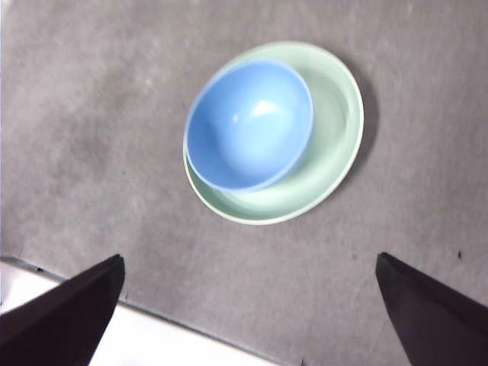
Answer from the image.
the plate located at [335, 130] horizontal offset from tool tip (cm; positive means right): 9
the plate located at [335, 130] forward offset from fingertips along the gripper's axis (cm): 24
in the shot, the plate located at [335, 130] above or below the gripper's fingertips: above
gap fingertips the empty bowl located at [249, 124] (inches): 11
